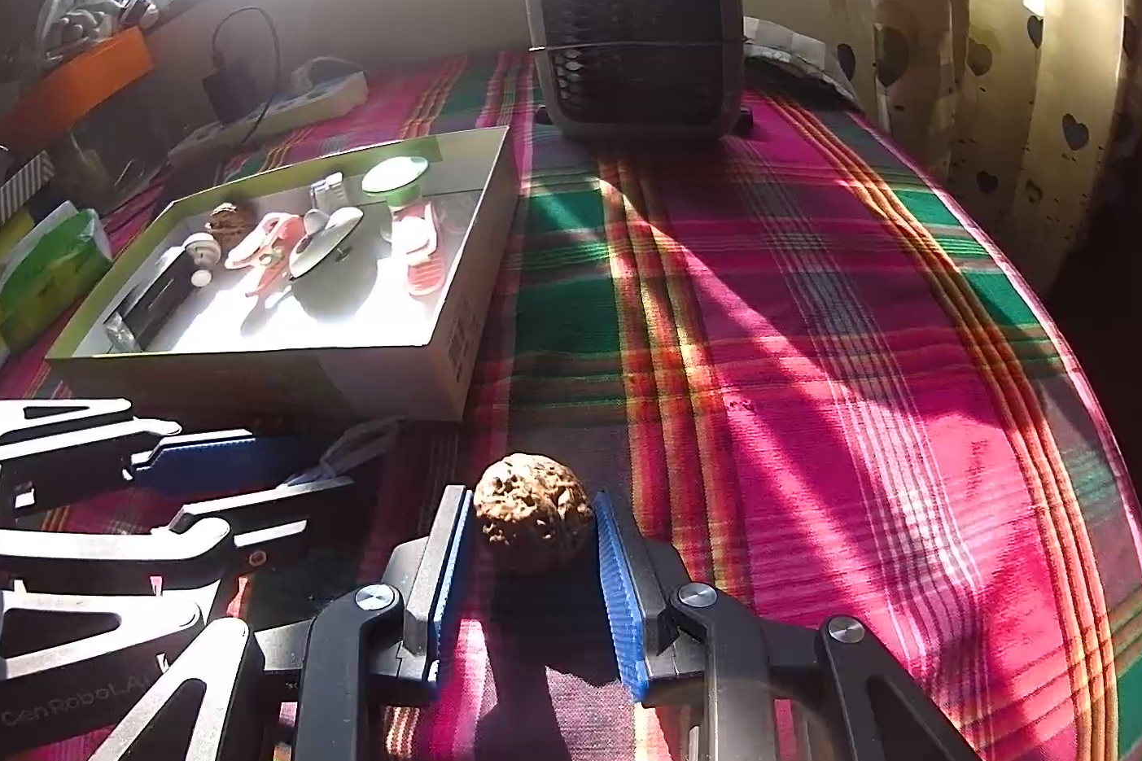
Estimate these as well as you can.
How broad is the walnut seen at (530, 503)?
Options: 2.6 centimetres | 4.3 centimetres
2.6 centimetres
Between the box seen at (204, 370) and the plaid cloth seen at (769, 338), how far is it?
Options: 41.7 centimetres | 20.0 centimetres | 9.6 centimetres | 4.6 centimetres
20.0 centimetres
